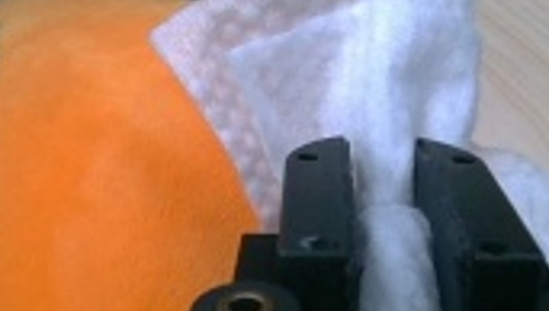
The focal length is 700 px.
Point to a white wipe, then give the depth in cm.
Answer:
(351, 56), 11.1 cm

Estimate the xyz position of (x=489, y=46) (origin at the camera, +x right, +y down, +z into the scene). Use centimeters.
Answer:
(8.0, -4.1, 25.6)

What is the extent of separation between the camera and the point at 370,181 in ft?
0.329

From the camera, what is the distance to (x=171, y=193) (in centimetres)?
10.0

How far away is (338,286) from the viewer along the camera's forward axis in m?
0.072

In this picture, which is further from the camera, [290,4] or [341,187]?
[290,4]

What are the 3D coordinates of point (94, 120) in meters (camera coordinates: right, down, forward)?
(-0.027, -0.005, 0.106)

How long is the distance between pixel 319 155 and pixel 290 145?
0.013m

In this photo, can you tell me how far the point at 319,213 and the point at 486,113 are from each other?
171 millimetres

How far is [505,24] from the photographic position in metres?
0.264

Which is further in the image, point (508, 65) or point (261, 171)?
point (508, 65)

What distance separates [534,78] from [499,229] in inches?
7.24

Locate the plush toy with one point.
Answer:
(62, 226)

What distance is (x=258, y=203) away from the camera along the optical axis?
102mm

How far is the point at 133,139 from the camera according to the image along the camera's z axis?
10.3cm

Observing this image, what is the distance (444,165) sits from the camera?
9.3cm

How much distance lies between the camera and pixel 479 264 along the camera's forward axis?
0.071 metres

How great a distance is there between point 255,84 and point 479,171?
0.129ft
